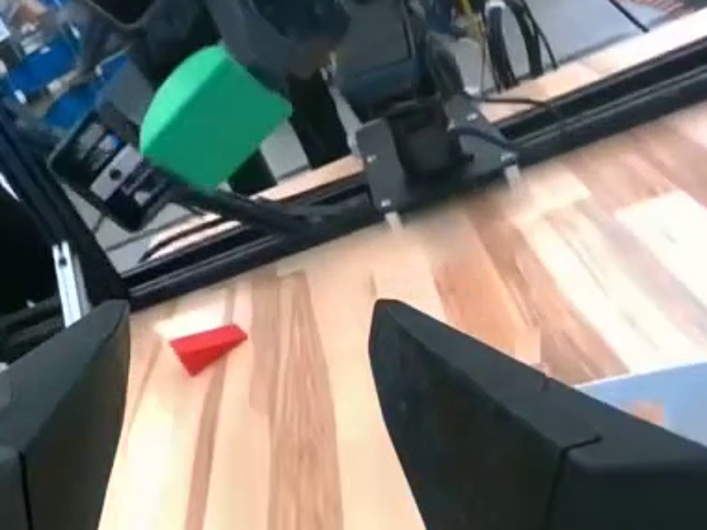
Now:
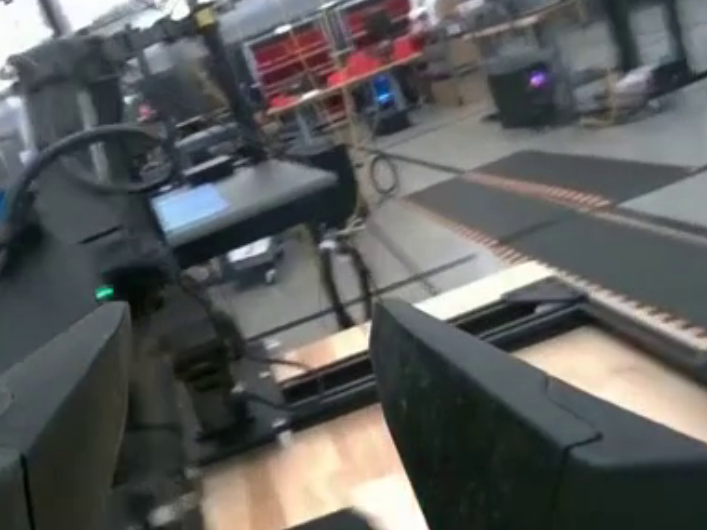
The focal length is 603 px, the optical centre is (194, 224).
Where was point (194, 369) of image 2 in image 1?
[398, 107]
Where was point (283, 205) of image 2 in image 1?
out of view
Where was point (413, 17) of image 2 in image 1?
out of view
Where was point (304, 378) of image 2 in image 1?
[528, 113]
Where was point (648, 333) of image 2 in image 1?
out of view
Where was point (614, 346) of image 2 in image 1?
out of view
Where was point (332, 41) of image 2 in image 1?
out of view
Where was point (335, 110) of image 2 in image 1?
out of view
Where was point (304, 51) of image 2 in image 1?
out of view
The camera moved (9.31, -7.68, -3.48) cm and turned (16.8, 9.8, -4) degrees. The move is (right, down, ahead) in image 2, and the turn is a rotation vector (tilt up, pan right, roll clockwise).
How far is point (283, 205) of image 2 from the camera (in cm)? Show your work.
In image 1: out of view, so can't triangulate
Depth by eye ≈ 99.7 cm
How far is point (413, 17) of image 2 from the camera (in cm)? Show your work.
In image 1: out of view, so can't triangulate
Depth by eye ≈ 460.1 cm
